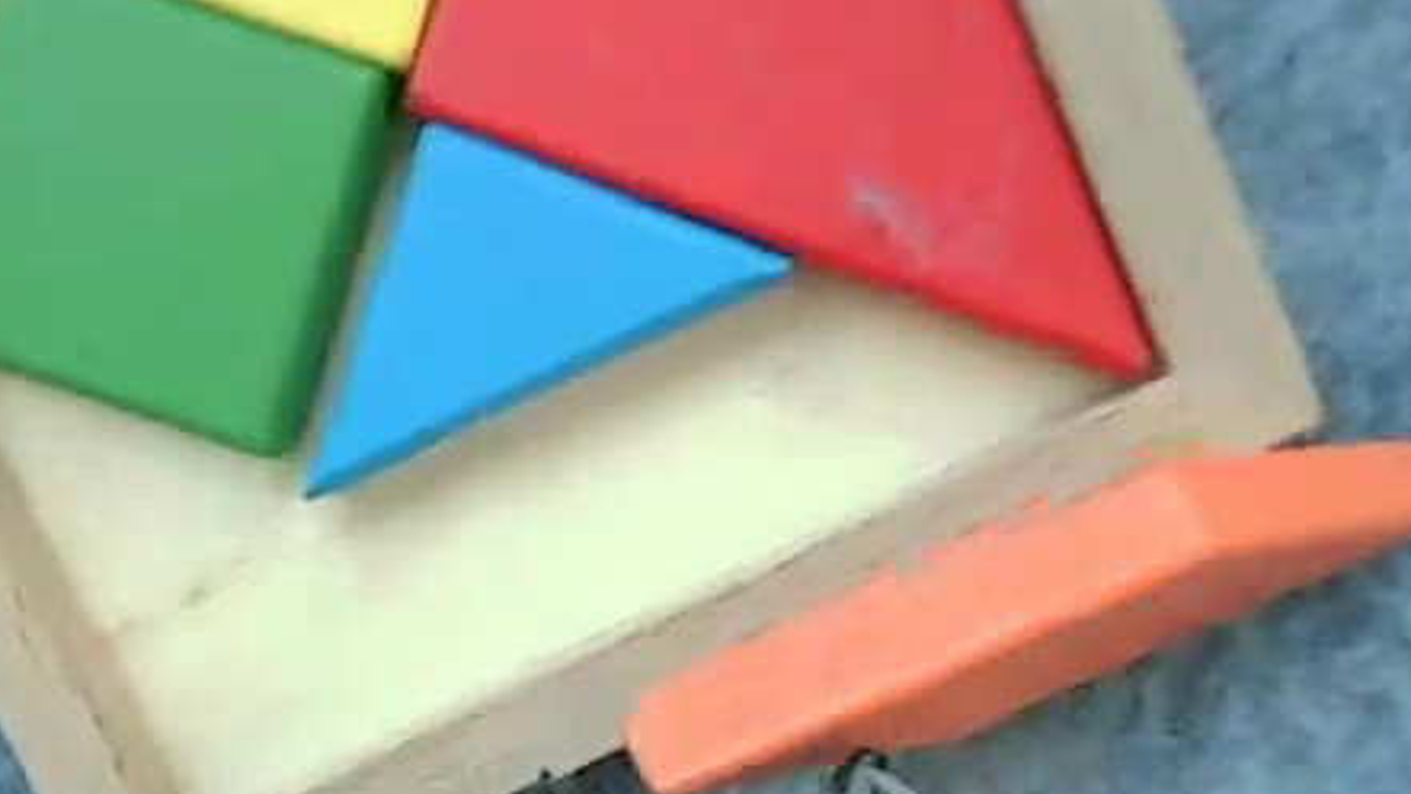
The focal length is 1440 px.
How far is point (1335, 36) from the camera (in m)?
0.125
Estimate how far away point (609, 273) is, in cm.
12.6
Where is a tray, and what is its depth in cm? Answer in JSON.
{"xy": [17, 683], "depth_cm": 14.0}
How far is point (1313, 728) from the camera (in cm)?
13.6
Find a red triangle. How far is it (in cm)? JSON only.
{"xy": [785, 52], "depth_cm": 12.1}
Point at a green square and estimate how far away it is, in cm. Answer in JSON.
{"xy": [145, 200], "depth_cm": 12.9}
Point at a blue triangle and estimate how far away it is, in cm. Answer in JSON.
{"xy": [497, 292], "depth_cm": 12.7}
